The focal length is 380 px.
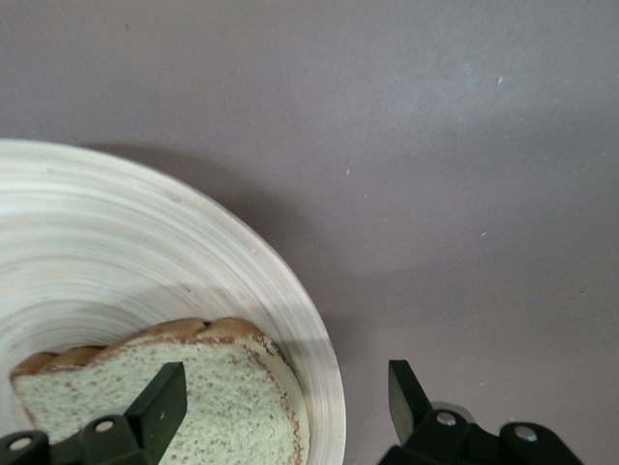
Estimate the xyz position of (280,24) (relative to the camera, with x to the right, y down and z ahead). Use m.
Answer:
(-0.017, -0.108, 0.193)

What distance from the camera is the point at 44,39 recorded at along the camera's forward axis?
185mm

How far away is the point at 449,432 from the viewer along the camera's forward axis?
0.327 ft

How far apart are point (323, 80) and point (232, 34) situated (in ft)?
0.172

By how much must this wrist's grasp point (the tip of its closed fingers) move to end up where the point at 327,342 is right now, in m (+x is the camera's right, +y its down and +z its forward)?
(0.019, -0.005, 0.024)

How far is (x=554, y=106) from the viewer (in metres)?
0.211

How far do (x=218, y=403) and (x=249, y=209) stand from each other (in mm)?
103

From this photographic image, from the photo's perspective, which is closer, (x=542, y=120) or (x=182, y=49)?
(x=182, y=49)

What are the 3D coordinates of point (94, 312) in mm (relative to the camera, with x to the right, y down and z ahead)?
(-118, 43, 202)

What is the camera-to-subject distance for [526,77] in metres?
0.207

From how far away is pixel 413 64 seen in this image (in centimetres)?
20.1

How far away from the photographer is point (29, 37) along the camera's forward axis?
0.606ft

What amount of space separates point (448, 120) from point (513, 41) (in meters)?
0.054

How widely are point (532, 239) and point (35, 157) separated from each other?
0.868 feet

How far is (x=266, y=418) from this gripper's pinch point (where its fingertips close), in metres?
0.047

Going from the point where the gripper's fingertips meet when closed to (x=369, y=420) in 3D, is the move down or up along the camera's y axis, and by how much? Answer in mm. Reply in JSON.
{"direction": "down", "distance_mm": 63}

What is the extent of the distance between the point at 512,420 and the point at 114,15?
33.8 cm

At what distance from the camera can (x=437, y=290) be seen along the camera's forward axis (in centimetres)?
22.8

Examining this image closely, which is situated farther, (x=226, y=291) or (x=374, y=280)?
(x=374, y=280)

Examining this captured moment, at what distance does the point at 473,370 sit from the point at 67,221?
24.9cm

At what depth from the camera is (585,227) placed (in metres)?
0.227

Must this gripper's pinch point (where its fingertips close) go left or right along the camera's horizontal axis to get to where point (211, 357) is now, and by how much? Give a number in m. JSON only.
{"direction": "left", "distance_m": 0.040}

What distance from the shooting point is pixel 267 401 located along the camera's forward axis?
0.191 m

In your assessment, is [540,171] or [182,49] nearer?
[182,49]

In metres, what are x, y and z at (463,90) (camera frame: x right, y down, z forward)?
(0.084, -0.079, 0.206)
